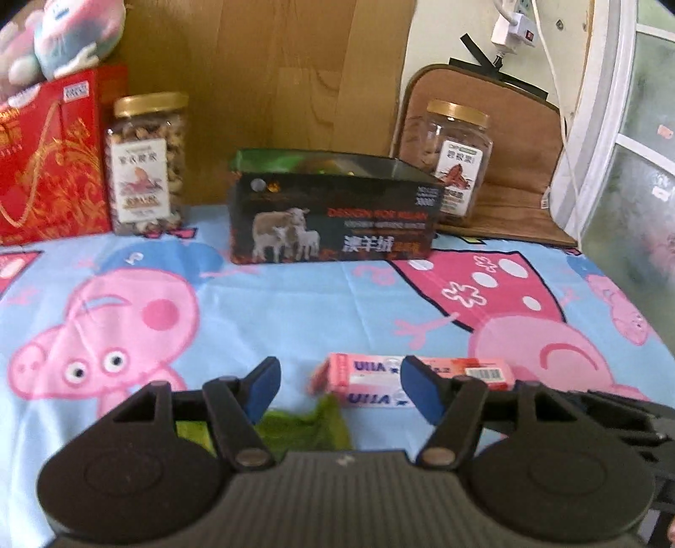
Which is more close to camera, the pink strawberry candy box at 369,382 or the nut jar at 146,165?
The pink strawberry candy box, it seems.
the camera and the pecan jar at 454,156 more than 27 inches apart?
no
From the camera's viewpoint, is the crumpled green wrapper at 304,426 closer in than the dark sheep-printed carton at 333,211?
yes
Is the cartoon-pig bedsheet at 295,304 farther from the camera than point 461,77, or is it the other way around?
Point 461,77 is the farther one.
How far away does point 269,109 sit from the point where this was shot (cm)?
It's about 37.5 centimeters away.
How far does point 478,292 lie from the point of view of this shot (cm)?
28.4 centimeters or so.
